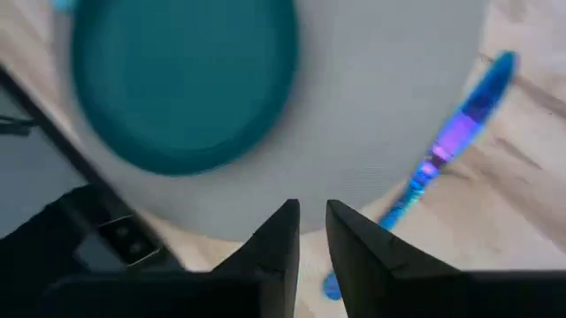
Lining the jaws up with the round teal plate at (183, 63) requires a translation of 98 mm left and 48 mm up.
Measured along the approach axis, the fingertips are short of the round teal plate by 161 mm.
